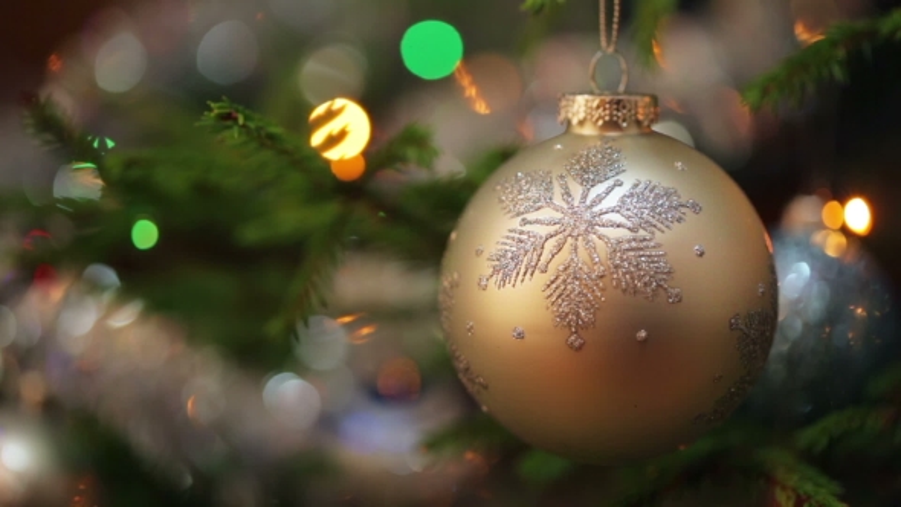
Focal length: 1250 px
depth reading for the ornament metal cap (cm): 26.9
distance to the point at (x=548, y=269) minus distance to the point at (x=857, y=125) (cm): -9.6
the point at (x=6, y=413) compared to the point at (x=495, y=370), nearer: point at (x=495, y=370)
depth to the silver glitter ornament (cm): 24.9
